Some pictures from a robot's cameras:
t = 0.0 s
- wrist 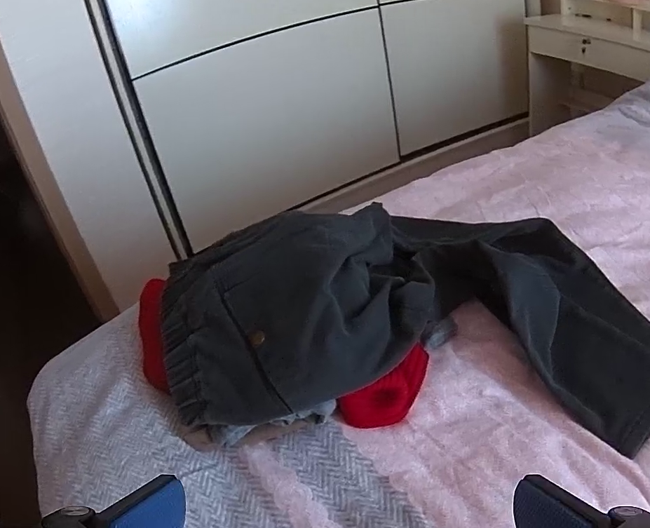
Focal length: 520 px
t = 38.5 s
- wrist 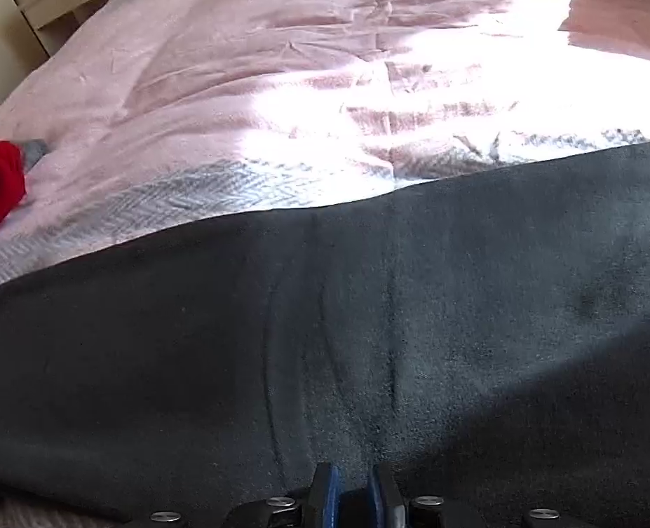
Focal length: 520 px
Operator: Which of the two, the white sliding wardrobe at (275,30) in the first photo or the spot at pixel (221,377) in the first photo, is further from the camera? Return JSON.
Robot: {"estimate": "white sliding wardrobe at (275,30) in the first photo"}
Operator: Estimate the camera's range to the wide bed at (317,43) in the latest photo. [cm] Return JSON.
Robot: {"estimate_cm": 51.9}
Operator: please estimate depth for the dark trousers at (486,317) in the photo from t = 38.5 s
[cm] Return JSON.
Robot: {"estimate_cm": 19.3}
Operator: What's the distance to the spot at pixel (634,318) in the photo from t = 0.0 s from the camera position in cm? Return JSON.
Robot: {"estimate_cm": 58.2}
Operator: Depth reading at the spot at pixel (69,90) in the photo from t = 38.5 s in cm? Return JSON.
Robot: {"estimate_cm": 67.5}
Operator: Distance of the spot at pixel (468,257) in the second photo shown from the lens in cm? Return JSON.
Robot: {"estimate_cm": 21.9}
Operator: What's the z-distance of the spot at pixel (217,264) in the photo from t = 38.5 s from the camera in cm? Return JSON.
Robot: {"estimate_cm": 25.0}
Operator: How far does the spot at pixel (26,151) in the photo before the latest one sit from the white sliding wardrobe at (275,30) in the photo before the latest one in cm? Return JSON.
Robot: {"estimate_cm": 84.3}
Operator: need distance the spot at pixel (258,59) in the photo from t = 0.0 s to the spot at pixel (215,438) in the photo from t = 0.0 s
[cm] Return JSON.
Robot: {"estimate_cm": 137.3}
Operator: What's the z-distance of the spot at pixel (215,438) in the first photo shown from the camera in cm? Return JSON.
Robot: {"estimate_cm": 52.6}
